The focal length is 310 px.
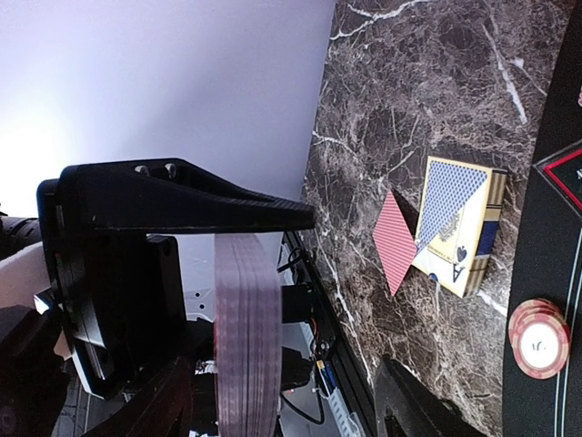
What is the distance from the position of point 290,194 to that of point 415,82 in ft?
1.27

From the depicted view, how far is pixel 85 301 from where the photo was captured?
9.5 centimetres

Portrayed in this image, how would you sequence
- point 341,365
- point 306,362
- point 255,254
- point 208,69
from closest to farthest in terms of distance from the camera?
point 255,254 < point 306,362 < point 341,365 < point 208,69

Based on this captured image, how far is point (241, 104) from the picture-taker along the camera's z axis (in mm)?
505

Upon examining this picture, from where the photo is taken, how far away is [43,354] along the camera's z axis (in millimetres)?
63

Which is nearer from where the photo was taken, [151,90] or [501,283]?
[501,283]

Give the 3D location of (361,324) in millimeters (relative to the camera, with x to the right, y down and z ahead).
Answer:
(96, 128, 357)

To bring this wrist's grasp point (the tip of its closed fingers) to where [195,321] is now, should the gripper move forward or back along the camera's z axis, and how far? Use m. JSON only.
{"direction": "forward", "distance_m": 0.070}

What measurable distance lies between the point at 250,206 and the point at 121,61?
18.93 inches

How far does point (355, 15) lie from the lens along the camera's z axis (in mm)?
349

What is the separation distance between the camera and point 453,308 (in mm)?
217

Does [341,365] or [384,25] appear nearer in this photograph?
[384,25]

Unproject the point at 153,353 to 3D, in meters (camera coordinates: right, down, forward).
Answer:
(-0.063, 0.065, 0.133)

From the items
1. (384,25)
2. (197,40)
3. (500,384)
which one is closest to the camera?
(500,384)

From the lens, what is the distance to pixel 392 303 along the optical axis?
0.981 ft

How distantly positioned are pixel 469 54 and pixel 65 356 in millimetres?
311

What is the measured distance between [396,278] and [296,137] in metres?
0.36

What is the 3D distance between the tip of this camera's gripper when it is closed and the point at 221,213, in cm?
5.7

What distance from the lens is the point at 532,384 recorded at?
132 millimetres

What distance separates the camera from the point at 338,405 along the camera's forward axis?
39.4cm

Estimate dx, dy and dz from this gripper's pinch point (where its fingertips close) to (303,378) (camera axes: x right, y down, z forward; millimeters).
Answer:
(8, 13, 23)

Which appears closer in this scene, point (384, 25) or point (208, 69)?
point (384, 25)

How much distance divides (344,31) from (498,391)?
0.45 meters

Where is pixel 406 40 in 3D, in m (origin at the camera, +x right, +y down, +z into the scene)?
(0.123, -0.177, 0.258)

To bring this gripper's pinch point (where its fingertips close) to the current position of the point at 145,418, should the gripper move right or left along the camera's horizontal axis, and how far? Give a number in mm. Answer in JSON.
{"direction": "left", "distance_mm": 33}

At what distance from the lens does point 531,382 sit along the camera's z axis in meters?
0.13

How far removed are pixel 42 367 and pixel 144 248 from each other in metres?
0.08
